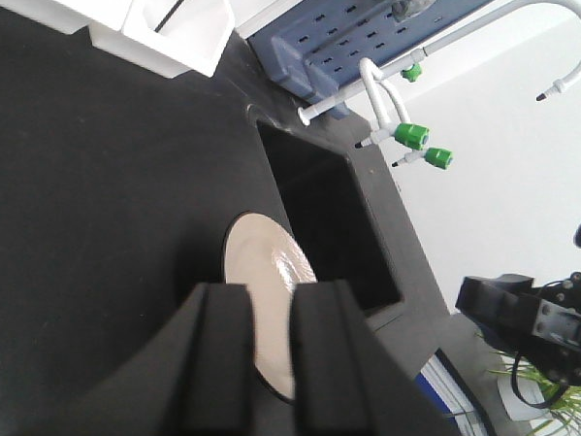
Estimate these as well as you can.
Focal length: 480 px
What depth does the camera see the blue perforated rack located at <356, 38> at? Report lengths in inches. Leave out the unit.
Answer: 38.7
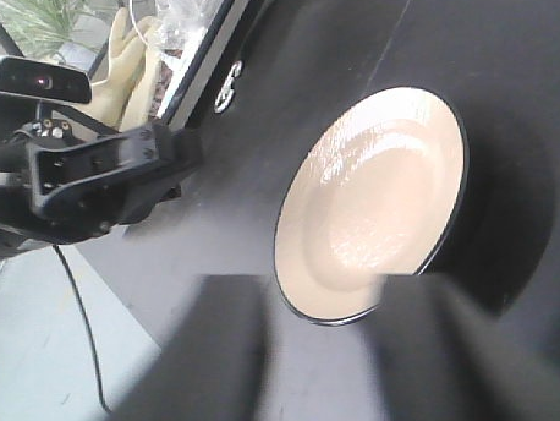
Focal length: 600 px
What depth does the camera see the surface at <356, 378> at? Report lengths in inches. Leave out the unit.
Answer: 19.1
